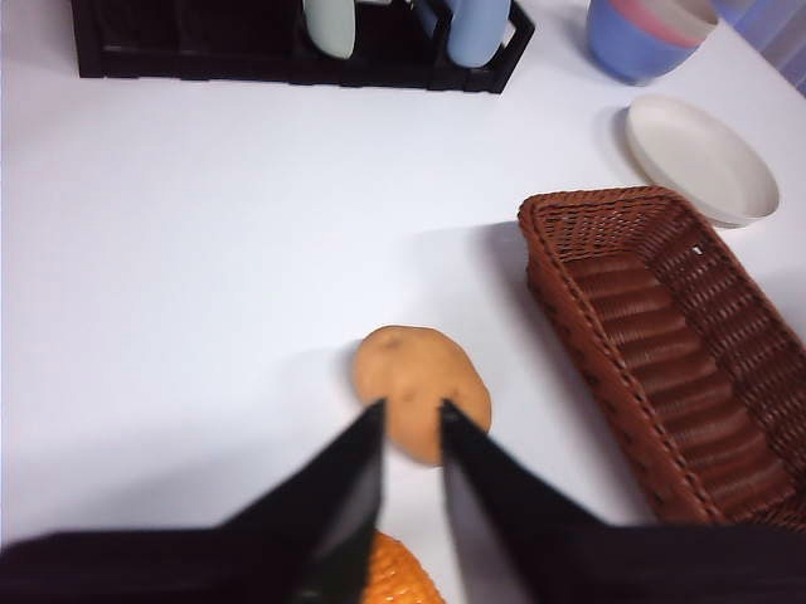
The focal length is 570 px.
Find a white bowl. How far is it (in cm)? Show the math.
Pixel: (689, 154)
Edge pixels: (628, 112), (774, 210)
Size in the image = √((774 − 628)² + (210 − 112)²) = 176 px
True size ≈ 19.0 cm
Distance = focal length × true size ÷ size in the image = 570 × 19.0 ÷ 176 = 61.5 cm
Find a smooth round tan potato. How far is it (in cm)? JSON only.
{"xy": [412, 368], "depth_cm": 31.2}
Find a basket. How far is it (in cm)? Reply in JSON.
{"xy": [689, 361], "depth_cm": 44.1}
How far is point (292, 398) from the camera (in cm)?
34.7
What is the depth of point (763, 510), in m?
0.38
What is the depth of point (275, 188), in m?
0.44
